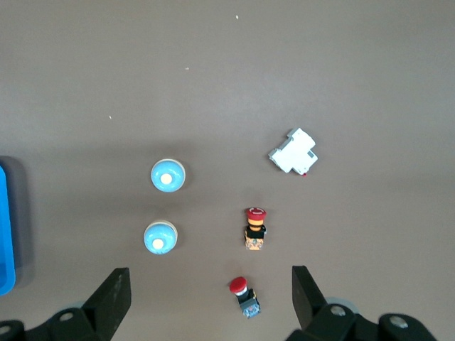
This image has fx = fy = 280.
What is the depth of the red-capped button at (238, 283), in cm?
56.0
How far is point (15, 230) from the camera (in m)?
0.528
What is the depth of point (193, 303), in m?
0.577
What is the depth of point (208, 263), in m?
0.565
